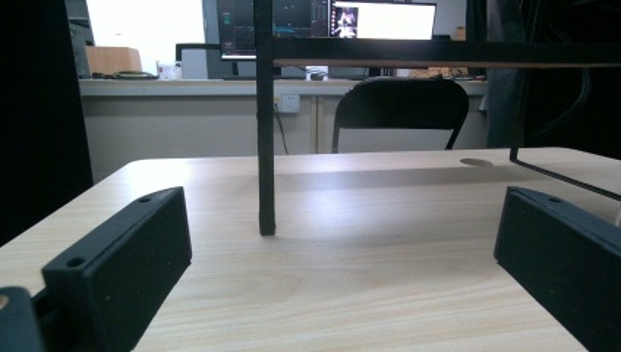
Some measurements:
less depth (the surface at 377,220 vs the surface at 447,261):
The surface at 447,261.
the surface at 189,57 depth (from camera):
83in.
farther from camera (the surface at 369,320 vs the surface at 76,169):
The surface at 76,169.
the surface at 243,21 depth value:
66in.
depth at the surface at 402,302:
6in.
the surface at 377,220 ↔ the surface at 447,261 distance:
3in.
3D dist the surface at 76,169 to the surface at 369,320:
47in.
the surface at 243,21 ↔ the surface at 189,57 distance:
24in.
